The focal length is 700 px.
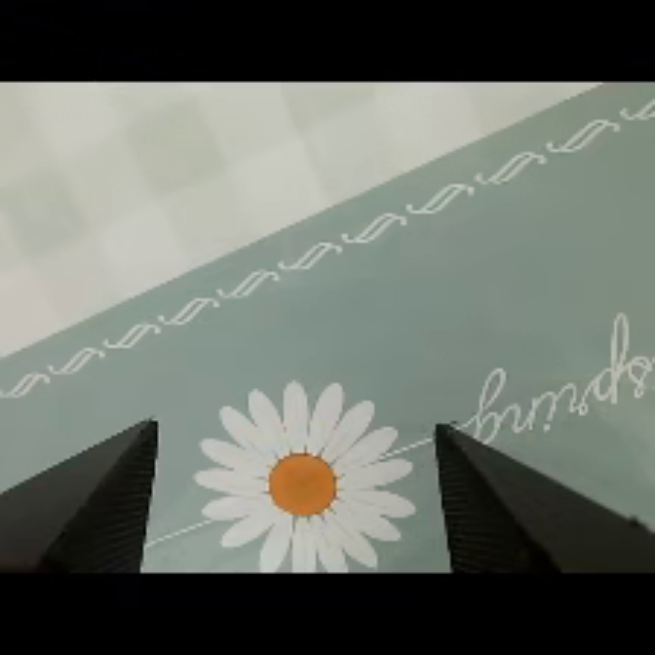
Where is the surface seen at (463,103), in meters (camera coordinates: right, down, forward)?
(0.072, -0.107, 0.319)

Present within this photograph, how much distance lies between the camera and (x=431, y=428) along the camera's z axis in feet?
1.197

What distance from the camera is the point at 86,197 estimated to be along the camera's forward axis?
345mm

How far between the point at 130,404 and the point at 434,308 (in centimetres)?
16.6

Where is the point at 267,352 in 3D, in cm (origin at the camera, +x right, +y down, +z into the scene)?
(-1.9, 0.7, 35.9)

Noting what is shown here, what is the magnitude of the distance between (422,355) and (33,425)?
211 millimetres

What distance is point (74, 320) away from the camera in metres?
0.362

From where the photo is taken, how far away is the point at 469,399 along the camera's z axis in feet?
1.179

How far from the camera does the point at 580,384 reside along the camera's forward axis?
0.353 meters

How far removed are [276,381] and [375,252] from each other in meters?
0.083

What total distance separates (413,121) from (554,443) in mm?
177

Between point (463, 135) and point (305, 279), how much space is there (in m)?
0.100

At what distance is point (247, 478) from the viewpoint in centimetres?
38.0

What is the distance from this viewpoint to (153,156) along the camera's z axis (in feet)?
1.105

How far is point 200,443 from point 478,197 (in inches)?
7.46

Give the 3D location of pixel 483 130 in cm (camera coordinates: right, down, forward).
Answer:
(8.2, -9.6, 32.2)

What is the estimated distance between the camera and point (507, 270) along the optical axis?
33.9 cm

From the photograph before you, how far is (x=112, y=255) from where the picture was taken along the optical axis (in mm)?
352
